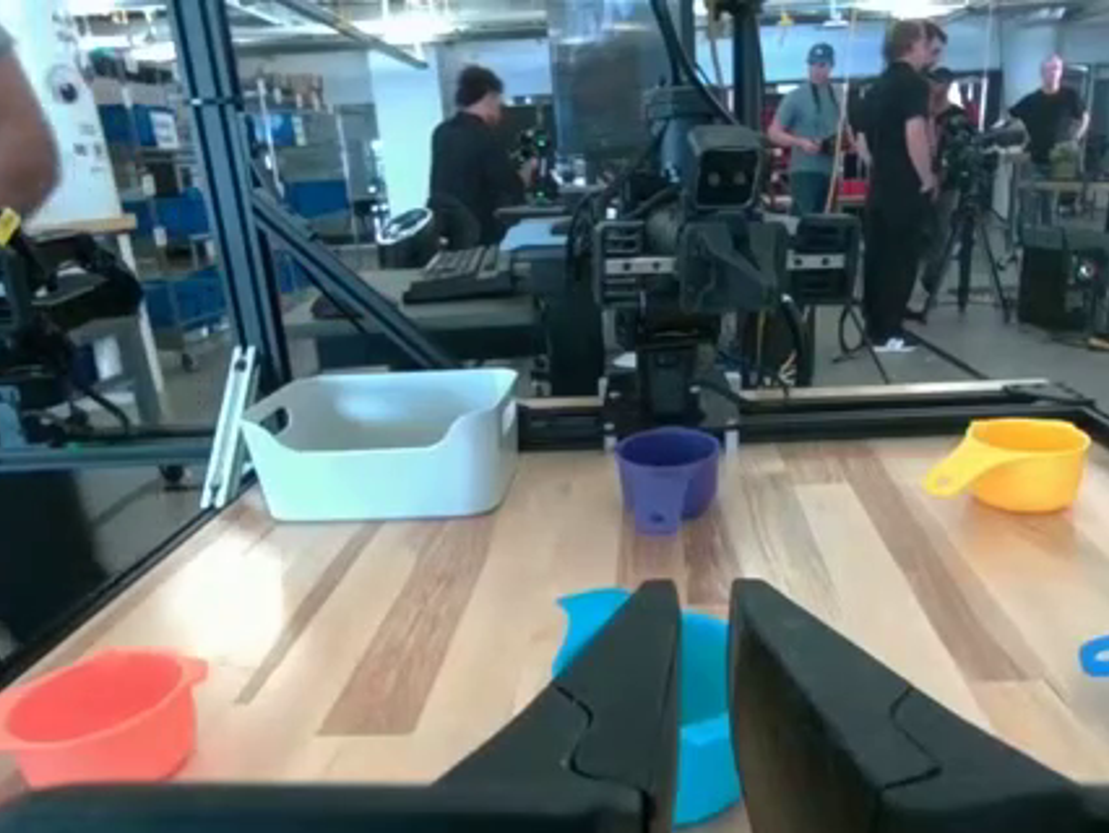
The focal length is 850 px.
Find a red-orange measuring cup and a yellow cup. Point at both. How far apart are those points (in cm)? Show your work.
Red-orange measuring cup: pixel (113, 688), depth ≈ 38.6 cm
Yellow cup: pixel (1021, 456), depth ≈ 57.3 cm
Difference in the image plane ≈ 51.8 cm
Depth difference = 57.3 − 38.6 = 18.7 cm
Total distance = √(difference in the image plane² + depth difference²) = √(51.8² + 18.7²) = 55.1 cm
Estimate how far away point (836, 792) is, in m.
0.068
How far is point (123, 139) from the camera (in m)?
4.117
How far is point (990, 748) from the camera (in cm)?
6.4
